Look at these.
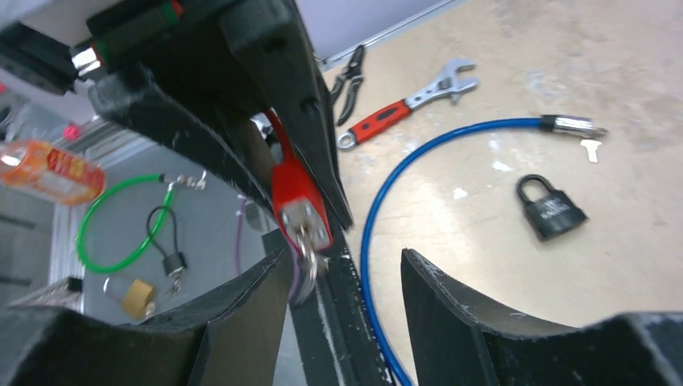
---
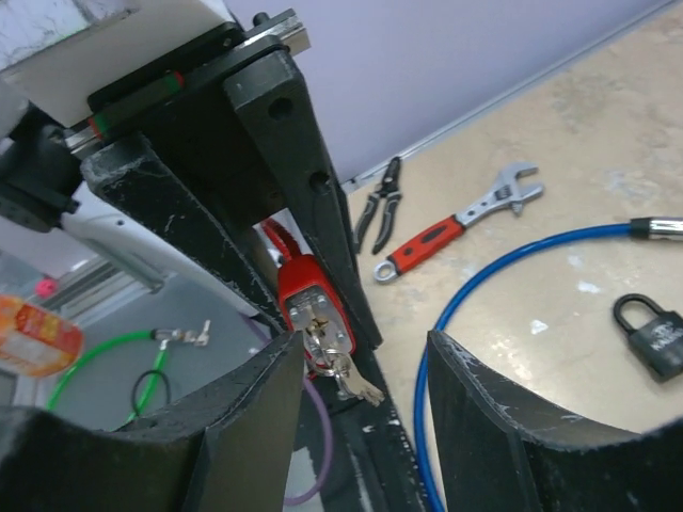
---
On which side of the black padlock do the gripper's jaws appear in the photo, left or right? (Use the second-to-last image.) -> left
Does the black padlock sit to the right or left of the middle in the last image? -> right
